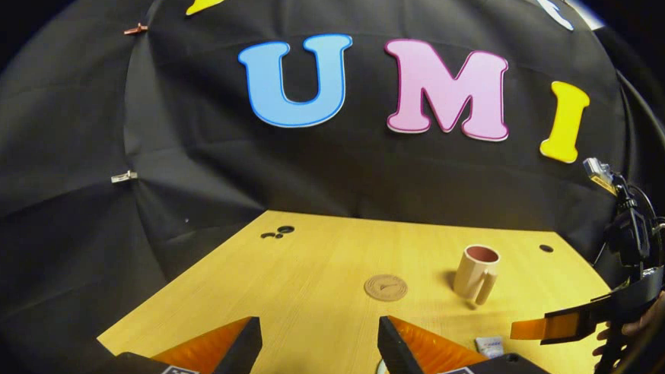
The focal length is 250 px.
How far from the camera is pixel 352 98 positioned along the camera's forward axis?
620 mm

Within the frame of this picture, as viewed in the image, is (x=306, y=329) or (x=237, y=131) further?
(x=237, y=131)

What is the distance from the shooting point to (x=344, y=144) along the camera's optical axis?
0.69m

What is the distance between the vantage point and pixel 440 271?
49.1cm

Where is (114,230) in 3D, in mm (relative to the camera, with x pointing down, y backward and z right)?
(129, -520, -678)

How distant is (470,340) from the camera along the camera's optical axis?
271mm

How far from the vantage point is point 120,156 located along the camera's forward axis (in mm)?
568

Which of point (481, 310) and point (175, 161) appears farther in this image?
point (175, 161)

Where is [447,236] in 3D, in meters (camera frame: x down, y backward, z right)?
(0.163, -0.682, 0.357)

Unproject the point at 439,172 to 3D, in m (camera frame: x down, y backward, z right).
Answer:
(-0.055, -0.666, 0.312)

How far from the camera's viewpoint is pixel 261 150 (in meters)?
0.74

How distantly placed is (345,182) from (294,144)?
202 mm

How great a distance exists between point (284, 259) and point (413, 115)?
53.4 centimetres

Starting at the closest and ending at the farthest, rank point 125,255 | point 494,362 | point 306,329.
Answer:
point 494,362 → point 306,329 → point 125,255

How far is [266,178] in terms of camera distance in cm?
77.8

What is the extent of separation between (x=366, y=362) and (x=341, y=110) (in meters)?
0.65

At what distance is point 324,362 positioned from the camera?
0.847 ft

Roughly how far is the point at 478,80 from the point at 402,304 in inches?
25.67

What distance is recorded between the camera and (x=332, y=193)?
30.30 inches

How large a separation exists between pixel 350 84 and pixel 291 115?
0.19 meters

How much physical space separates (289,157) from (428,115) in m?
0.43

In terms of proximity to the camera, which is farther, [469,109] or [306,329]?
[469,109]

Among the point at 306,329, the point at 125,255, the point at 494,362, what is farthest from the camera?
the point at 125,255
